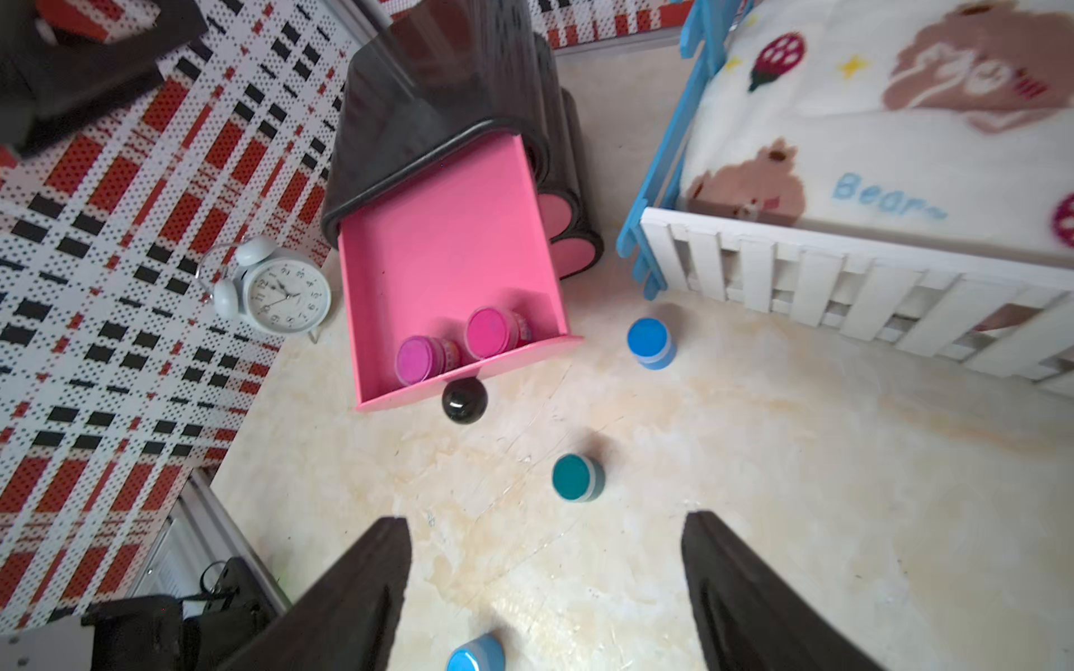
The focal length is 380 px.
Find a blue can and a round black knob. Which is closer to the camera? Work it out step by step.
Blue can: at (650, 343), depth ≈ 29.5 cm
Round black knob: at (464, 399), depth ≈ 24.6 cm
Comparison: 24.6 < 29.5
Closer to the camera: round black knob
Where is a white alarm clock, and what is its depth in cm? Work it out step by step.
Pixel: (277, 294)
Opposite edges: (250, 323), (277, 246)
Apparent size = √((277 − 250)² + (323 − 246)²) = 82 px
Physical size ≈ 10.1 cm
Distance = focal length × physical size ÷ apparent size = 380 × 10.1 ÷ 82 = 46.8 cm
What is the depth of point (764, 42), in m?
0.263
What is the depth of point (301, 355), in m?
0.577
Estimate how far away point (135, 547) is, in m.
0.573
